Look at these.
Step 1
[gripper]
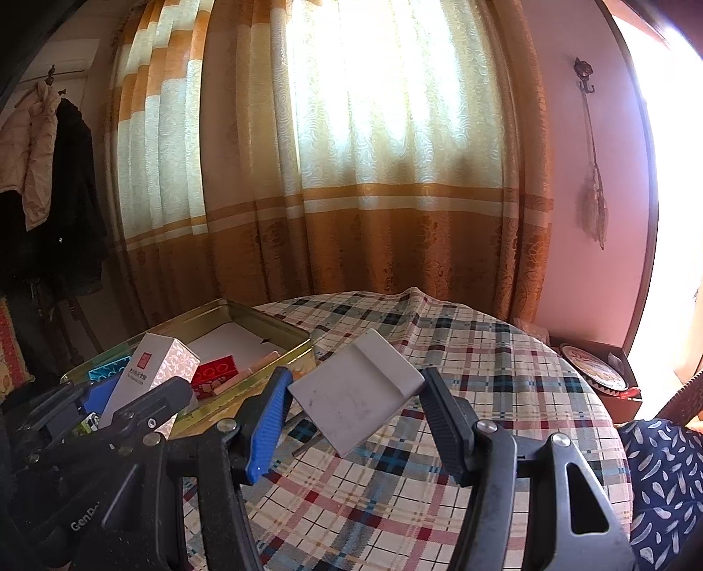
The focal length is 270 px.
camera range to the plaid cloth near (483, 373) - 0.251 metres.
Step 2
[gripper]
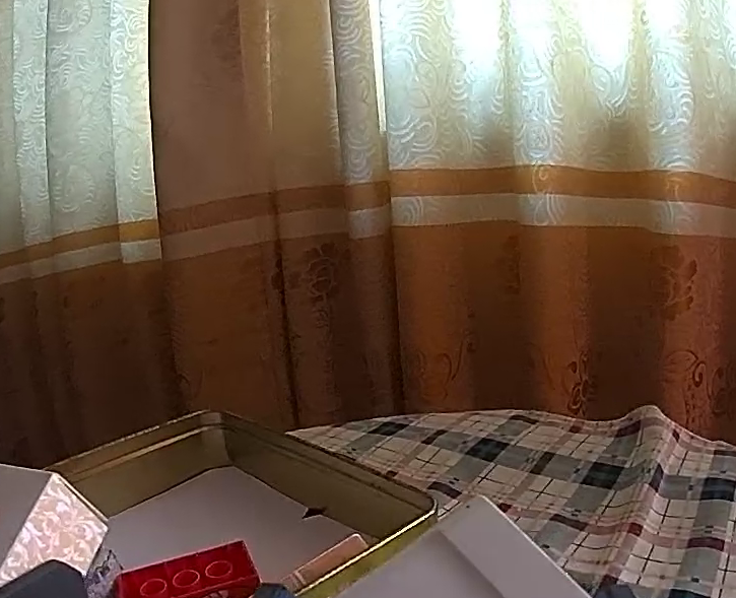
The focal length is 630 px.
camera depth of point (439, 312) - 0.723 metres.
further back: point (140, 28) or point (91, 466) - Point (140, 28).
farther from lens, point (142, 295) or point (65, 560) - Point (142, 295).
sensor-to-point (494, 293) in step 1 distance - 0.580 metres.
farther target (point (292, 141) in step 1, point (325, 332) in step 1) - Point (292, 141) in step 1.
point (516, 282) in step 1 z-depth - 0.542 metres.
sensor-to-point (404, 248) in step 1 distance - 0.652 metres.
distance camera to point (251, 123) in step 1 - 0.626 metres.
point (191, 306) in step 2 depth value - 0.783 metres.
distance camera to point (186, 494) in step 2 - 0.359 metres.
